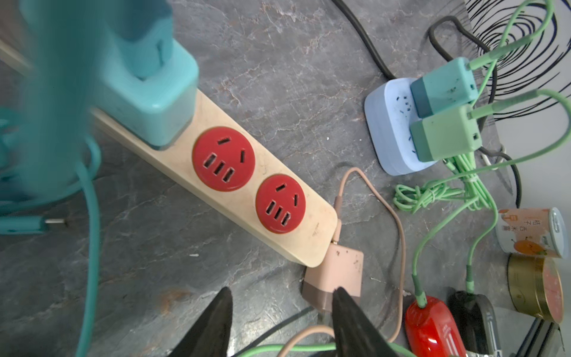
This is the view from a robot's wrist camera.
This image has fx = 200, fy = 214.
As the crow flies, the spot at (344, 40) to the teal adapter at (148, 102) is 24.2 cm.
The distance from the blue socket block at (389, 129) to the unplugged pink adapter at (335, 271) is 14.6 cm.
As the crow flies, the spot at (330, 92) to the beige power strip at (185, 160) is 16.3 cm.
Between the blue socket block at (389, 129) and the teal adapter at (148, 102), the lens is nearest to the teal adapter.
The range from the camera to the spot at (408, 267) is 23.1 cm.
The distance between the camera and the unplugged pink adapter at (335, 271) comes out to 14.8 cm.
